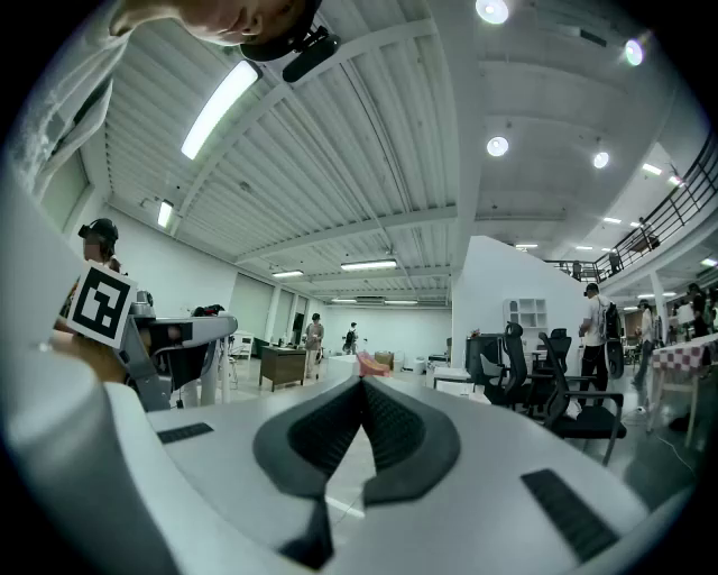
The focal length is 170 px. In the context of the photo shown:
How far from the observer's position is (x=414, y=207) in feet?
6.877

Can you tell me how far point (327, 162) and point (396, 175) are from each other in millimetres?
782

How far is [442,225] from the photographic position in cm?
233.8

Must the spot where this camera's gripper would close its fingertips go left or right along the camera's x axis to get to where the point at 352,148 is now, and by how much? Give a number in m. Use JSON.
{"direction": "left", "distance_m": 0.086}

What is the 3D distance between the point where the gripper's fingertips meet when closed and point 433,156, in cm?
202.0

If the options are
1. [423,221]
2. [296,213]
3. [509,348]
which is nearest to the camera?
[509,348]

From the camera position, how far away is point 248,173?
1.650 m

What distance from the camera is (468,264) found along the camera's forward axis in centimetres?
358.6

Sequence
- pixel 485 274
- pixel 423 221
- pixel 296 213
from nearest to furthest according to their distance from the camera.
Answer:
pixel 423 221 < pixel 296 213 < pixel 485 274

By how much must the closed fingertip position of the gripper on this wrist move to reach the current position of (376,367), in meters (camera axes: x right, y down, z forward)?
(0.300, 1.491, 3.221)

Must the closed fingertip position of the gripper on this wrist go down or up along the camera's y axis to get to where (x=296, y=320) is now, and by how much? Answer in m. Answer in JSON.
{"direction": "down", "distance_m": 0.814}

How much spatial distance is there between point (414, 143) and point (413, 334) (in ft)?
17.152

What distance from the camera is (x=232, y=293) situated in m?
4.424

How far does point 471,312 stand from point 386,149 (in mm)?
3255

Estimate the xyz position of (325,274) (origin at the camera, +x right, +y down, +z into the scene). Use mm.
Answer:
(-1081, -549, 4961)

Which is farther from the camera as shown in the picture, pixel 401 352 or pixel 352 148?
pixel 401 352

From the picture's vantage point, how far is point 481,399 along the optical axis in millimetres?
1039

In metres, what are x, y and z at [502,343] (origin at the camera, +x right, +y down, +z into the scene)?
(2.110, 0.755, 2.075)

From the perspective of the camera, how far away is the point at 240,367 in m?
3.502

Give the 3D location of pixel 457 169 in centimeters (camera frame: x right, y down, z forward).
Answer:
(100.7, -131.7, 142.1)

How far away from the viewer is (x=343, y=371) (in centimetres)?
390.1

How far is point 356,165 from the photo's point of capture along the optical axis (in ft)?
5.184

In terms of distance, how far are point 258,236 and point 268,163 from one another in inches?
77.67

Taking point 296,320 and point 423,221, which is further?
point 296,320

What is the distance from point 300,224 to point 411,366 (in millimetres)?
5183

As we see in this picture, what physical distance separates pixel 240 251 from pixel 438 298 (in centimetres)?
607.6
